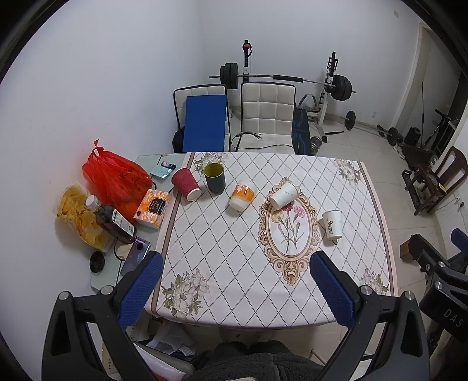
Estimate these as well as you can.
Q1. From the camera's spot, on which side of the orange-and-white cup at (x=242, y=196) should I tell someone to look for the brown bottle at (x=109, y=219), left or right?
A1. Left

Q2. Want the red plastic bag at (x=120, y=183) farther from the image centre? Push it from which side, right or left?
A2. Right

Q3. If someone pokes the left side of the orange-and-white cup at (x=242, y=196) from the camera's perspective, does it slide farther or closer with respect to the brown bottle at (x=109, y=219)?
A3. Farther

Q4. Say the tissue box at (x=150, y=212) is blown rightward. Does it drift toward the middle or the edge of the image?
A4. The middle

